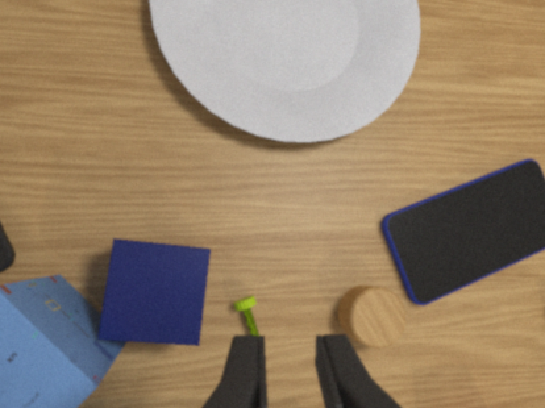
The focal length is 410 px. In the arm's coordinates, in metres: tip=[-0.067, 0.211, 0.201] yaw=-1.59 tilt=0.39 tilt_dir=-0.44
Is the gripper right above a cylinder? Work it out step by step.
Cylinder: pixel (371, 316)
Where the gripper would land: (229, 292)
Error right in the image ≈ 0.091 m
Error up in the image ≈ -0.014 m
Image right, in the arm's axes = (cos(yaw), sin(yaw)) = (cos(-1.59), sin(-1.59)) = (-0.019, -1.000)
Image up, in the arm's axes = (-sin(yaw), cos(yaw)) = (1.000, -0.019)
Move = error right × image right + error up × image up = 0.091 × (-0.019, -1.000) + (-0.014) × (1.000, -0.019) = (-0.016, -0.091) m
New position = tip + move = (-0.067, 0.211) + (-0.016, -0.091) = (-0.083, 0.120) m
Length of the move = √((-0.016)² + (-0.091)²) = 0.092 m
Lined up (within 0.02 m)? 0.092 ≥ 0.02, so no
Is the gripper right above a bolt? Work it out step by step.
Bolt: pixel (248, 312)
Where the gripper would land: (229, 292)
Error right in the image ≈ 0.012 m
Error up in the image ≈ -0.012 m
Image right, in the arm's axes = (cos(yaw), sin(yaw)) = (cos(-1.59), sin(-1.59)) = (-0.019, -1.000)
Image up, in the arm's axes = (-sin(yaw), cos(yaw)) = (1.000, -0.019)
Move = error right × image right + error up × image up = 0.012 × (-0.019, -1.000) + (-0.012) × (1.000, -0.019) = (-0.012, -0.012) m
New position = tip + move = (-0.067, 0.211) + (-0.012, -0.012) = (-0.079, 0.199) m
Length of the move = √((-0.012)² + (-0.012)²) = 0.017 m
Lined up (within 0.02 m)? 0.017 < 0.02, so yes
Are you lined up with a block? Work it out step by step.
Block: pixel (154, 292)
Where the gripper would land: (229, 292)
Error right in the image ≈ -0.045 m
Error up in the image ≈ 0.006 m
Image right, in the arm's axes = (cos(yaw), sin(yaw)) = (cos(-1.59), sin(-1.59)) = (-0.019, -1.000)
Image up, in the arm's axes = (-sin(yaw), cos(yaw)) = (1.000, -0.019)
Move = error right × image right + error up × image up = -0.045 × (-0.019, -1.000) + 0.006 × (1.000, -0.019) = (0.007, 0.045) m
New position = tip + move = (-0.067, 0.211) + (0.007, 0.045) = (-0.060, 0.256) m
Length of the move = √(0.007² + 0.045²) = 0.046 m
Lined up (within 0.02 m)? 0.046 ≥ 0.02, so no
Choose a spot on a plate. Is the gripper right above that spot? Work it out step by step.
Plate: pixel (287, 33)
Where the gripper would land: (229, 292)
Error right in the image ≈ 0.041 m
Error up in the image ≈ 0.188 m
Image right, in the arm's axes = (cos(yaw), sin(yaw)) = (cos(-1.59), sin(-1.59)) = (-0.019, -1.000)
Image up, in the arm's axes = (-sin(yaw), cos(yaw)) = (1.000, -0.019)
Move = error right × image right + error up × image up = 0.041 × (-0.019, -1.000) + 0.188 × (1.000, -0.019) = (0.187, -0.045) m
New position = tip + move = (-0.067, 0.211) + (0.187, -0.045) = (0.120, 0.166) m
Length of the move = √(0.187² + (-0.045)²) = 0.192 m
Lined up (within 0.02 m)? 0.192 ≥ 0.02, so no
